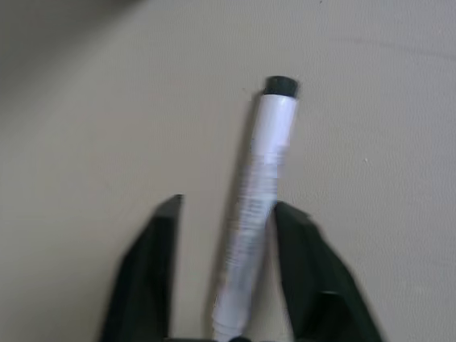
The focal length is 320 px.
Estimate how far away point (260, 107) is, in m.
0.121
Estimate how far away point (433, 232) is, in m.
0.118
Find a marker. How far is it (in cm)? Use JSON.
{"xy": [277, 102], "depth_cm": 11.7}
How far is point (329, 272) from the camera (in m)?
0.081
